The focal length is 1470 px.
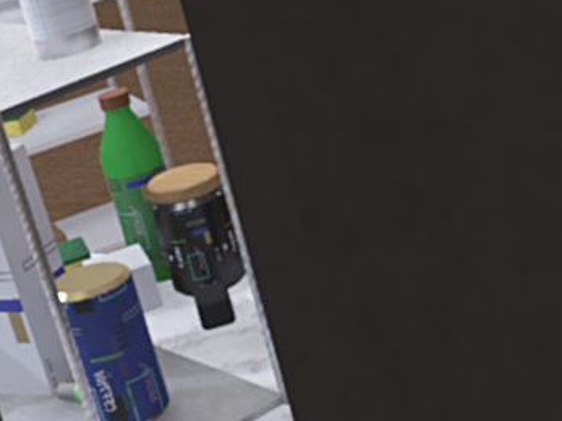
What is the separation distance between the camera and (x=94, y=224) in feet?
8.638

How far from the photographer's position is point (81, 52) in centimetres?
107.5

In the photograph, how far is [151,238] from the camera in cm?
143.4

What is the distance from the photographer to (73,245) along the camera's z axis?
4.989 ft

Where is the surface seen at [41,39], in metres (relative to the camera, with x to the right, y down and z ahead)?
(-0.173, -0.123, 1.073)

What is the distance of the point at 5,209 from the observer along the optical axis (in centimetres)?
120.1

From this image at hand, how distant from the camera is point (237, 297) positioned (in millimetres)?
1365

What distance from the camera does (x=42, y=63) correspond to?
1071mm

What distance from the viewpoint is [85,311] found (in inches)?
43.38

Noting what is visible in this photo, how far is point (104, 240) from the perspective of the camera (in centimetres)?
253.5

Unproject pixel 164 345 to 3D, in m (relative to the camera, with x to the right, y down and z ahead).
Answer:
(-0.104, 0.120, 1.299)
